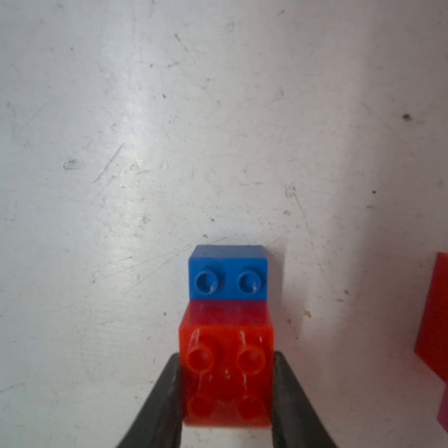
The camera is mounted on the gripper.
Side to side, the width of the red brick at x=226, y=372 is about 3.1 centimetres.
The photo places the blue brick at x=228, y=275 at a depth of 10.0 centimetres.
